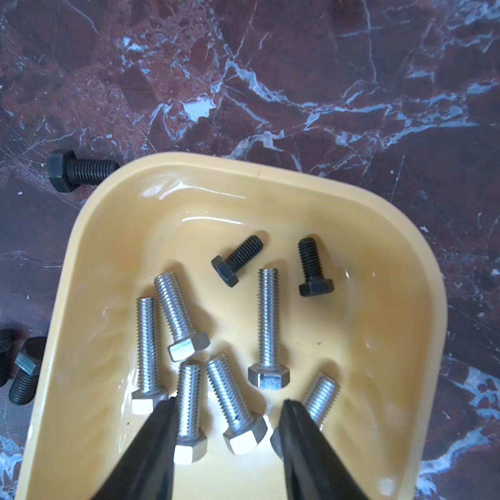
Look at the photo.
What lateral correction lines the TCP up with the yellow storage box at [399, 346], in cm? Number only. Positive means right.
7.7
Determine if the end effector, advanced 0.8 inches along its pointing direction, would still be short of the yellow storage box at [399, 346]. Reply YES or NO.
YES.
